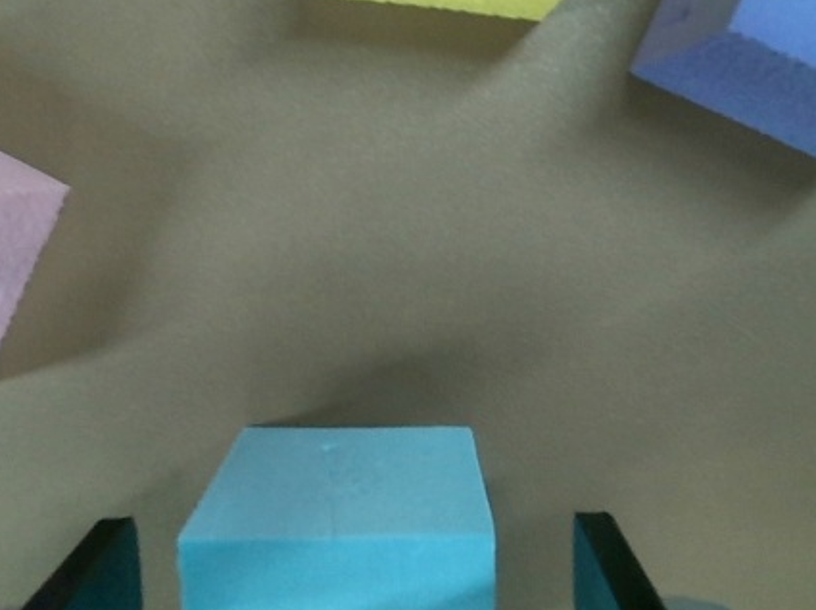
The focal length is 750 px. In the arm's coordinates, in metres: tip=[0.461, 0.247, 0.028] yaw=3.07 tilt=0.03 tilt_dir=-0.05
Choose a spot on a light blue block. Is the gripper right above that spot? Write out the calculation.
Light blue block: pixel (338, 564)
Where the gripper would land: (356, 528)
Gap right in the picture: about -0.001 m
Gap up in the picture: about 0.005 m (as if seen from straight overhead; perspective puts the point's pixel below the landing spot)
Picture right, in the arm's axes = (cos(yaw), sin(yaw)) = (cos(3.07), sin(3.07)) = (-0.997, 0.072)
Picture up, in the arm's axes = (-sin(yaw), cos(yaw)) = (-0.072, -0.997)
Move = gap right * picture right + gap up * picture up = -0.001 * (-0.997, 0.072) + 0.005 * (-0.072, -0.997) = (0.001, -0.005) m
New position = tip + move = (0.461, 0.247) + (0.001, -0.005) = (0.462, 0.242) m
Length of the move = sqrt(0.001^2 + (-0.005)^2) = 0.005 m
Lined up (within 0.02 m)? 0.005 < 0.02, so yes
